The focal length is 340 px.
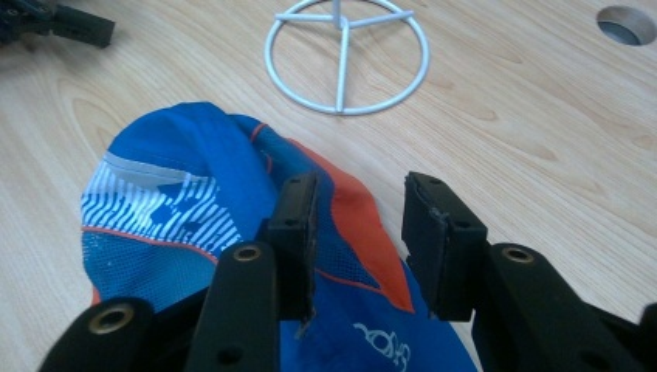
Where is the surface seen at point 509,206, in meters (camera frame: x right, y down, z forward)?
(0.124, 0.015, 0.230)

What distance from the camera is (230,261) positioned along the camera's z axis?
0.219 ft

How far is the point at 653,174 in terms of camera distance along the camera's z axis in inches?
9.36

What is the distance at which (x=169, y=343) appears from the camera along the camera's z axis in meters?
0.061

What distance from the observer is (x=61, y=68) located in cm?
28.7

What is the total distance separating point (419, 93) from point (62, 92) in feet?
0.961

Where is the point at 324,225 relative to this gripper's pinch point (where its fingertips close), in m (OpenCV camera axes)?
(-0.011, 0.015, 0.069)

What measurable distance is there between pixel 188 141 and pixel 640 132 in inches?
12.42

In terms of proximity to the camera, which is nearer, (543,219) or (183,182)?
(183,182)

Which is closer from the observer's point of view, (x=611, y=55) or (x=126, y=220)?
(x=126, y=220)

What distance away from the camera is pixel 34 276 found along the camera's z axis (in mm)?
215

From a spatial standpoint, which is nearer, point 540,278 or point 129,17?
point 540,278

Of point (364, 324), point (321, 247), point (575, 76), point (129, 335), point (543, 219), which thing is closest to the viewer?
point (129, 335)

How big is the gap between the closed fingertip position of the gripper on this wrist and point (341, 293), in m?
0.052

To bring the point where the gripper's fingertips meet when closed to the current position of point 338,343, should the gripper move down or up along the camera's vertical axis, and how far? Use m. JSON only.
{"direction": "down", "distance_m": 0.051}

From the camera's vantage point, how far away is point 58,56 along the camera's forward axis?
0.293m

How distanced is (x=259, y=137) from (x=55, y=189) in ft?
0.538

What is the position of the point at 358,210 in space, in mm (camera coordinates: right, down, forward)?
(19, 15, 204)

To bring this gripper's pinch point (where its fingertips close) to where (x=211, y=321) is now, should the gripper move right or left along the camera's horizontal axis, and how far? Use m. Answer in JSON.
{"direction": "left", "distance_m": 0.027}

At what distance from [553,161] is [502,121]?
0.046m

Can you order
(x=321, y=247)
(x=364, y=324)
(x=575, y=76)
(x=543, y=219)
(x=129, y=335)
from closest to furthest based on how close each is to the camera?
(x=129, y=335) → (x=364, y=324) → (x=321, y=247) → (x=543, y=219) → (x=575, y=76)

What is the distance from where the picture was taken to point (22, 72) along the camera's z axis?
11.26 inches

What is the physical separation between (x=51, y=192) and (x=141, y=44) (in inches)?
5.79

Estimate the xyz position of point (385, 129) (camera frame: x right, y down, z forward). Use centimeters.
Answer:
(4.3, -4.3, 25.7)

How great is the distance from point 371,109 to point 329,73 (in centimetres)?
5.1

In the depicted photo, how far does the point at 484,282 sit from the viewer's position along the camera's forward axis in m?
0.069

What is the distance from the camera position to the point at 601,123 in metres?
0.256
